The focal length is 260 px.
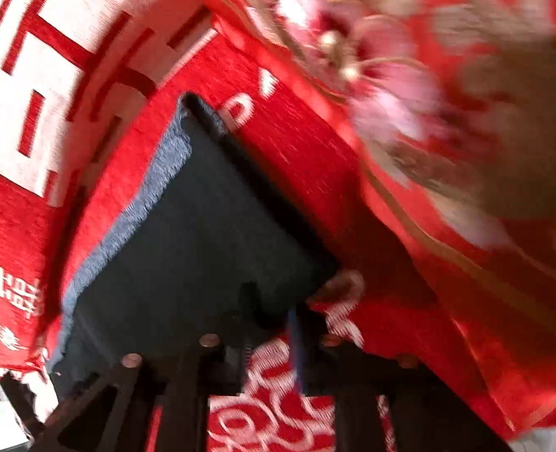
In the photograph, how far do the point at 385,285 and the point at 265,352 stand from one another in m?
0.081

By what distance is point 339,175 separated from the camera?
136 mm

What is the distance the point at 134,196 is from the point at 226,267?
120mm

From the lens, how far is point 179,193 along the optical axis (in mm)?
169

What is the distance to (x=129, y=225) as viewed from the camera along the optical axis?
0.192m

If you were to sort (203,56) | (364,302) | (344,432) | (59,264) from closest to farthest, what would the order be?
(344,432)
(364,302)
(203,56)
(59,264)

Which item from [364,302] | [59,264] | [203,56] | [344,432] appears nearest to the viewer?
[344,432]

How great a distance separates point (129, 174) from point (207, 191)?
11.5 cm

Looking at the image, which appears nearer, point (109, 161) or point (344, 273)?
point (344, 273)

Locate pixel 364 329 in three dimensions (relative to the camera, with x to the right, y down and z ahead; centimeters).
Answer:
(4.7, 5.6, 12.6)

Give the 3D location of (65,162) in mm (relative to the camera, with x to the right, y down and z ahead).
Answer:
(-233, -71, 205)

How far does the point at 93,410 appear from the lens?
0.133 ft

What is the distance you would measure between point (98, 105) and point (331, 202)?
0.243m

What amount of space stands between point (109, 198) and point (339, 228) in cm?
22.8

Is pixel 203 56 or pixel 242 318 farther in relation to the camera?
pixel 203 56

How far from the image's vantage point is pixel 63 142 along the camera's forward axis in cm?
18.4

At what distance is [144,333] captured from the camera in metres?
0.172

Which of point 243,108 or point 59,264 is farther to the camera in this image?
point 59,264

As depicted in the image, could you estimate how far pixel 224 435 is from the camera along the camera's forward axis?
0.148 metres

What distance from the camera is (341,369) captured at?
0.208 feet

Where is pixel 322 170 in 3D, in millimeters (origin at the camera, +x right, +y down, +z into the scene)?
(25, -31, 140)

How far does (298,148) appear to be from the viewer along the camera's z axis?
146 millimetres

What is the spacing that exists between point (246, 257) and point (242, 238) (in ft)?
0.036
